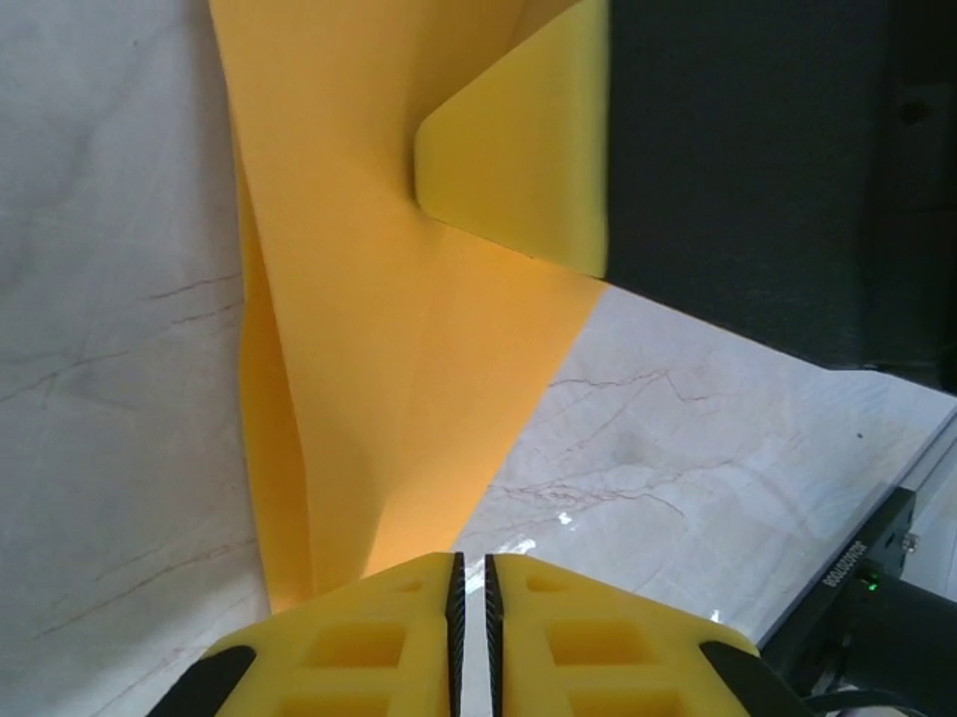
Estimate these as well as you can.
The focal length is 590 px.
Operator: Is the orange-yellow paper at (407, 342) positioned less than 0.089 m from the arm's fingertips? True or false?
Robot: true
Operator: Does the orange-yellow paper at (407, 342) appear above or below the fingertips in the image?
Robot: above
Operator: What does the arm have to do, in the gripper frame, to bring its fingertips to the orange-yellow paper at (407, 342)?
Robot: left 0.012 m / up 0.028 m / forward 0.031 m
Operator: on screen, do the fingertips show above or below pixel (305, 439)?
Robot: below
